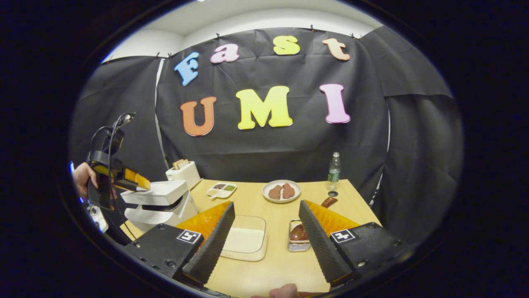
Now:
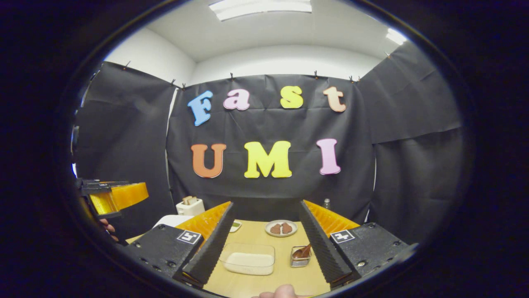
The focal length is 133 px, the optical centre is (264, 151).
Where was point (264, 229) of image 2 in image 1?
[261, 193]
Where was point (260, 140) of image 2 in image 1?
[253, 87]
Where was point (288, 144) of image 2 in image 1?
[286, 89]
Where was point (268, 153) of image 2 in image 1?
[263, 99]
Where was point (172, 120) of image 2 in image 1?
[160, 87]
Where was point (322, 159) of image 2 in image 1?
[328, 106]
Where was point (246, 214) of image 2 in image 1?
[243, 173]
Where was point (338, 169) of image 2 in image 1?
[347, 118]
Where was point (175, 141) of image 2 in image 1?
[164, 105]
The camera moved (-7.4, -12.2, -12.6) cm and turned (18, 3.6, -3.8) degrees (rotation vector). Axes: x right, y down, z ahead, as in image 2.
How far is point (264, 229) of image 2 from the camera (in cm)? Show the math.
Match in image 1: (261, 193)
Lens distortion: too large to triangulate
Depth by eye: about 71.8 cm
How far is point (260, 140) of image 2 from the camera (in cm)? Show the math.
Match in image 1: (253, 87)
Lens distortion: too large to triangulate
Depth by eye: about 105.4 cm
